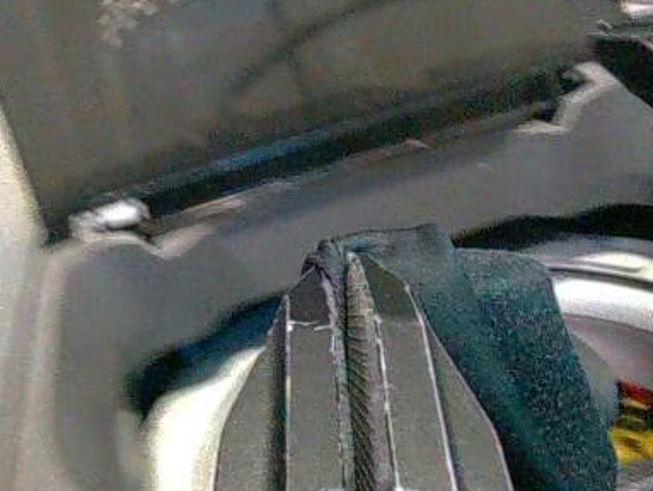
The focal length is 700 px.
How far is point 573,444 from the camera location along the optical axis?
107 millimetres

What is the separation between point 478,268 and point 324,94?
1.246 feet

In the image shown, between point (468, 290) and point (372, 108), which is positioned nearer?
point (468, 290)

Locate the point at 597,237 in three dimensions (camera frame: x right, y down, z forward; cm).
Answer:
(20.0, -0.7, 53.5)

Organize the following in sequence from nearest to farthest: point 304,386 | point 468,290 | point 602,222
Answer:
1. point 304,386
2. point 468,290
3. point 602,222

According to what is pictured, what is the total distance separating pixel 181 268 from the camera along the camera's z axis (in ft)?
1.462

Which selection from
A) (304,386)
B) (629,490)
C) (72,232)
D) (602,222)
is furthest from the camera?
(602,222)

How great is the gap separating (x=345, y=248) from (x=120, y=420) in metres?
0.305

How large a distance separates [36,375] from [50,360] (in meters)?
0.013

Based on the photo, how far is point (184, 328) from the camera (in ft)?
1.519

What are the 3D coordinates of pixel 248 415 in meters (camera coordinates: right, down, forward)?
(-0.009, 0.019, 0.077)

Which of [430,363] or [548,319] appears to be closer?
[430,363]

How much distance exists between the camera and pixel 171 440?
1.445 ft

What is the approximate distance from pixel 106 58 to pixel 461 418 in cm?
40.4

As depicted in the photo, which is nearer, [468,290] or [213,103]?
[468,290]

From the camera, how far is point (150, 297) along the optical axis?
0.439m

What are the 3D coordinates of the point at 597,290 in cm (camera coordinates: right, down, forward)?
(19.6, 3.2, 52.8)

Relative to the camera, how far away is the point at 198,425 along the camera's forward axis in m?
0.455

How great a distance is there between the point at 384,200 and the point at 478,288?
36.9 cm

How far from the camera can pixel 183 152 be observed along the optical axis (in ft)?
1.507

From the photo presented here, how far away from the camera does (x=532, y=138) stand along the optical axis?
48.6 centimetres

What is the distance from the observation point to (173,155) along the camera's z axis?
0.457 meters

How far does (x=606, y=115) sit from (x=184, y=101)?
0.928 feet
